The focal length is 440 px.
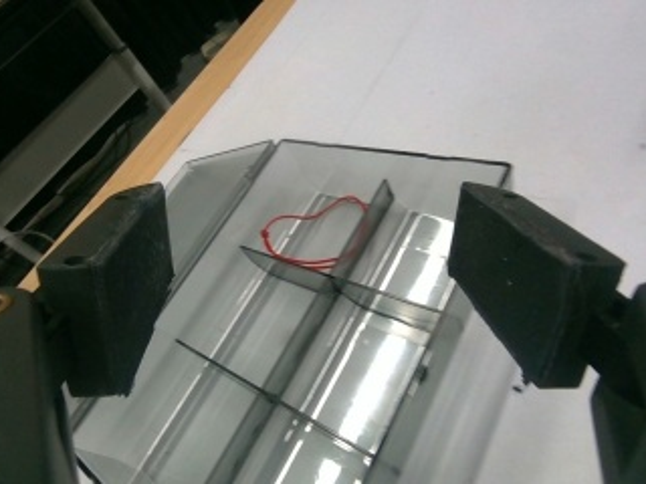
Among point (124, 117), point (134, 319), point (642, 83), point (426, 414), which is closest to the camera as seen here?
point (134, 319)

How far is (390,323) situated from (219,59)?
1.307 ft

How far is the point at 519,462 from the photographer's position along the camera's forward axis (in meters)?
0.157

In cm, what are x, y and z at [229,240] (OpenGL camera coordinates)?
(-4.9, 0.1, -22.6)

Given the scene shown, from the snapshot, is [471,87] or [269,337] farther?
[471,87]

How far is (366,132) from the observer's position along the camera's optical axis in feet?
0.956

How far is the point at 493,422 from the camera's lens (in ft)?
0.550

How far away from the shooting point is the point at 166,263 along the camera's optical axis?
10.6cm

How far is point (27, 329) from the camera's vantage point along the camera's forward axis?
0.204ft

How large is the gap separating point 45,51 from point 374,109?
60.26 inches

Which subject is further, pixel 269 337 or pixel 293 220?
pixel 293 220

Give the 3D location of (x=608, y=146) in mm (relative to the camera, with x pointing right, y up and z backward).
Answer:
(137, 46, -220)

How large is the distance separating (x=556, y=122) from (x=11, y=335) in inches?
10.16

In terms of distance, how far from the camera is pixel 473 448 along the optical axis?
0.164 metres

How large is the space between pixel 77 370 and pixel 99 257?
2.1 centimetres

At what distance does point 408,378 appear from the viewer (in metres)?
0.187

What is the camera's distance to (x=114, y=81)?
1571 millimetres

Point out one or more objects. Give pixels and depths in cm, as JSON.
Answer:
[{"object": "box", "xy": [346, 384], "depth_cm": 19.4}]
